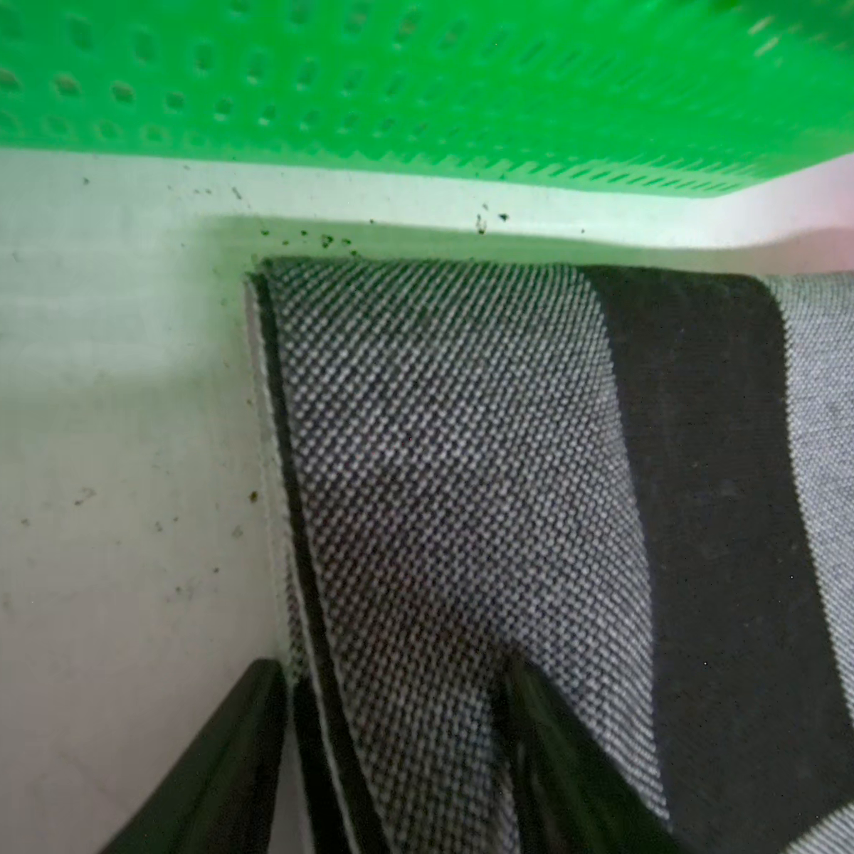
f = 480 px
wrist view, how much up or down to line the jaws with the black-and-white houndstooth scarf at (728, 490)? up by 1.7 centimeters
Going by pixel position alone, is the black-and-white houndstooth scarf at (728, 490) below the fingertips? no
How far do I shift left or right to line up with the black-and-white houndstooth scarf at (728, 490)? right by 8.7 centimeters
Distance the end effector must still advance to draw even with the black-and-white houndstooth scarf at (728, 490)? 4.0 centimeters
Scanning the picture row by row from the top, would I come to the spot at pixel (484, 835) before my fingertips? no
